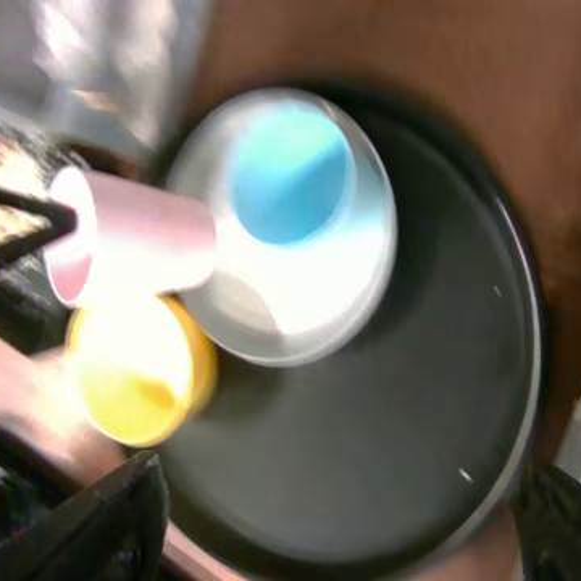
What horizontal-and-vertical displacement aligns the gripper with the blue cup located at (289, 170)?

left 0.028 m; up 0.009 m

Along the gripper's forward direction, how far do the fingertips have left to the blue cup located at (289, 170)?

0.225 m

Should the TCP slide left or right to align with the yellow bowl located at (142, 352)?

left

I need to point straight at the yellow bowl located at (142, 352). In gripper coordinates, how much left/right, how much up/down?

left 0.167 m; down 0.161 m

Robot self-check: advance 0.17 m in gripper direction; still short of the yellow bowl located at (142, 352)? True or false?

true

